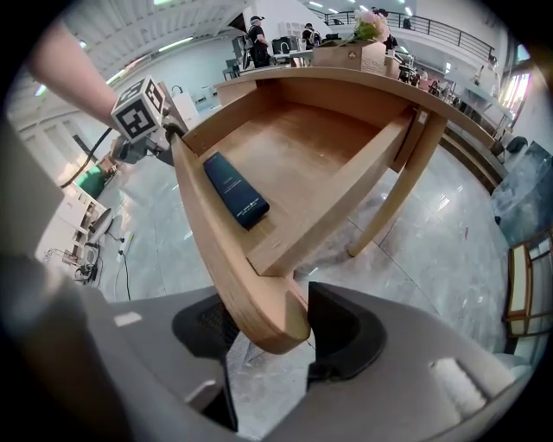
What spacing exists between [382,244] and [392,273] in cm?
10.9

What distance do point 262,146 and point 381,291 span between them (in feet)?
1.776

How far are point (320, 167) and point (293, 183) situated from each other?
0.154ft

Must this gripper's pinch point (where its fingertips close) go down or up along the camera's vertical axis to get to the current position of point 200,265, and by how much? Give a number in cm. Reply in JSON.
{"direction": "down", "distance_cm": 13.8}

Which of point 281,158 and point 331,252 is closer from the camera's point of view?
point 281,158

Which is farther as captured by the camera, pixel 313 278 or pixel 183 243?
pixel 183 243

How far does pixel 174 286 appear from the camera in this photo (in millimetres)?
437

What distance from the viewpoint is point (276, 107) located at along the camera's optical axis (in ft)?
0.936

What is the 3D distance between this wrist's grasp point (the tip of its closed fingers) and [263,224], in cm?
7.8

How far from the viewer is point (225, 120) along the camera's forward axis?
0.258 m

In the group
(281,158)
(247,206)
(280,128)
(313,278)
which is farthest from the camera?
(313,278)

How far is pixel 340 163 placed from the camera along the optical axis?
174 mm

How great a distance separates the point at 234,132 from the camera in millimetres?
284

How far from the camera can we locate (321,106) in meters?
0.230

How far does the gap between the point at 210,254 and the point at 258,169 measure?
6.77 inches

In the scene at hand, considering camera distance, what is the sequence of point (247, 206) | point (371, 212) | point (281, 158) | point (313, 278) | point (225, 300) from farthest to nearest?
point (371, 212), point (313, 278), point (281, 158), point (247, 206), point (225, 300)

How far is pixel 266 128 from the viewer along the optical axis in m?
0.255

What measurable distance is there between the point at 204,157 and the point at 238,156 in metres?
0.105

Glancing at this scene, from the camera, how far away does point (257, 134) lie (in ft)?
0.837

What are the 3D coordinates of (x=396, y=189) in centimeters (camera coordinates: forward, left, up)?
(19.0, -21.6, 5.5)

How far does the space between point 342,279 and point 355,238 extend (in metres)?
0.153

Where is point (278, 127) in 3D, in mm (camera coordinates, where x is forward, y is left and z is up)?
(245, 1, 197)

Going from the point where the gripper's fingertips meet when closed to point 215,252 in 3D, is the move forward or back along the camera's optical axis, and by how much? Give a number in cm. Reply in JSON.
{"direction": "back", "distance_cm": 2.8}

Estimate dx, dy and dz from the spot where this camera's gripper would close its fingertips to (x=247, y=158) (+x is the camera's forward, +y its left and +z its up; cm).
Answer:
(12.4, 5.3, 16.9)

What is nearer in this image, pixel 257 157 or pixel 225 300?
pixel 225 300

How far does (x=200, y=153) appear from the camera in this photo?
0.274m

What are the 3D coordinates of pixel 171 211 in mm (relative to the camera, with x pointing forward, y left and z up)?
(642, 635, 48)
